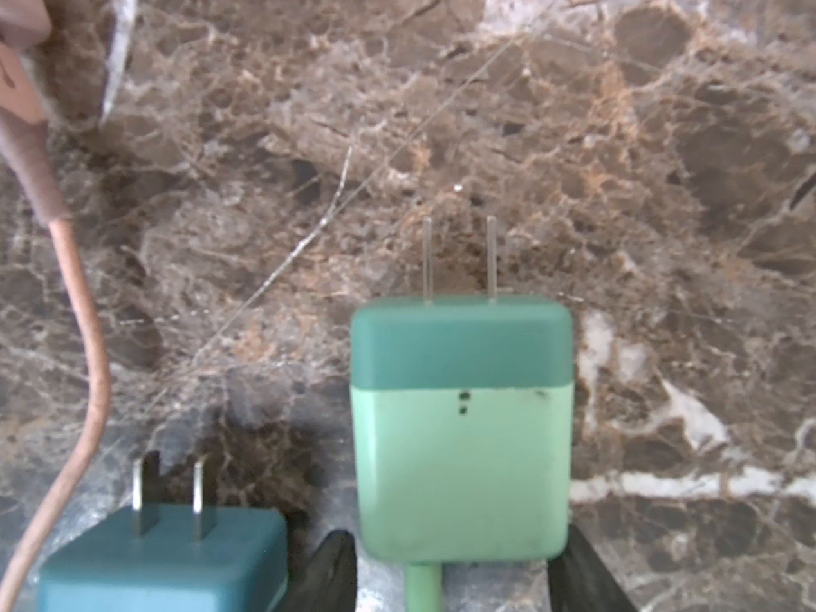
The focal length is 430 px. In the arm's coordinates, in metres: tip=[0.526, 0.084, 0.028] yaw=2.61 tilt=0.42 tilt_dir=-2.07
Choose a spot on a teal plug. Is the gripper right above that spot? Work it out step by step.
Teal plug: at (159, 593)
Going straight down, the gripper lands at: (448, 521)
Gap right in the picture: about -0.054 m
Gap up in the picture: about -0.001 m
Picture right, in the arm's axes = (cos(yaw), sin(yaw)) = (cos(2.61), sin(2.61)) = (-0.862, 0.507)
Picture up, in the arm's axes = (-sin(yaw), cos(yaw)) = (-0.507, -0.862)
Move = gap right * picture right + gap up * picture up = -0.054 * (-0.862, 0.507) + (-0.001) * (-0.507, -0.862) = (0.047, -0.027) m
Goal = tip + move = (0.526, 0.084) + (0.047, -0.027) = (0.573, 0.057) m
Length of the move = sqrt(0.047^2 + (-0.027)^2) = 0.054 m
Lined up (within 0.02 m)? 0.054 >= 0.02, so no
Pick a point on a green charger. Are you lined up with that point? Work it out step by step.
Green charger: at (459, 365)
Going straight down, the gripper lands at: (448, 521)
Gap right in the picture: about 0.003 m
Gap up in the picture: about 0.041 m
Picture right, in the arm's axes = (cos(yaw), sin(yaw)) = (cos(2.61), sin(2.61)) = (-0.862, 0.507)
Picture up, in the arm's axes = (-sin(yaw), cos(yaw)) = (-0.507, -0.862)
Move = gap right * picture right + gap up * picture up = 0.003 * (-0.862, 0.507) + 0.041 * (-0.507, -0.862) = (-0.023, -0.034) m
Goal = tip + move = (0.526, 0.084) + (-0.023, -0.034) = (0.503, 0.050) m
Length of the move = sqrt((-0.023)^2 + (-0.034)^2) = 0.041 m
Lined up (within 0.02 m)? 0.041 >= 0.02, so no
